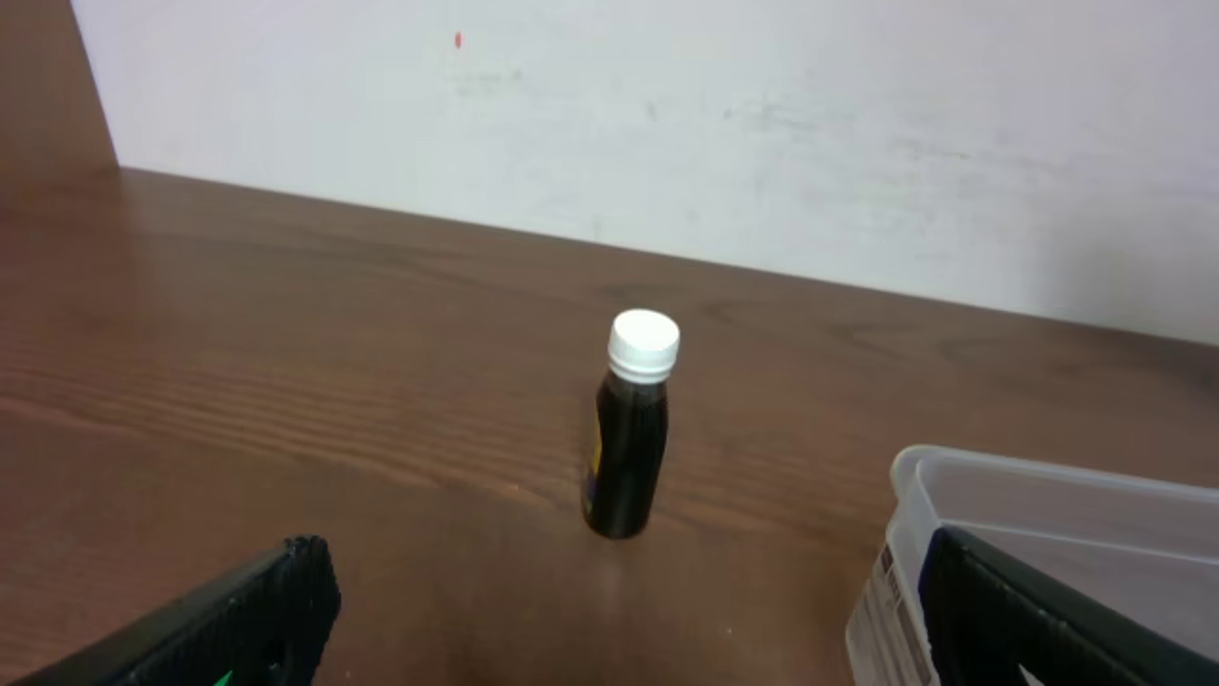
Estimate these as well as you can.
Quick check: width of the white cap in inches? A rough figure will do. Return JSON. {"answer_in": 1}
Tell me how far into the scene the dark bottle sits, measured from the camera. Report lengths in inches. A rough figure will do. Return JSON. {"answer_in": 11}
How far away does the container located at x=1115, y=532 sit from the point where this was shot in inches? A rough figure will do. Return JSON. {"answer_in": 10}
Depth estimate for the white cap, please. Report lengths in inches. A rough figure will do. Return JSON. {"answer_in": 10}
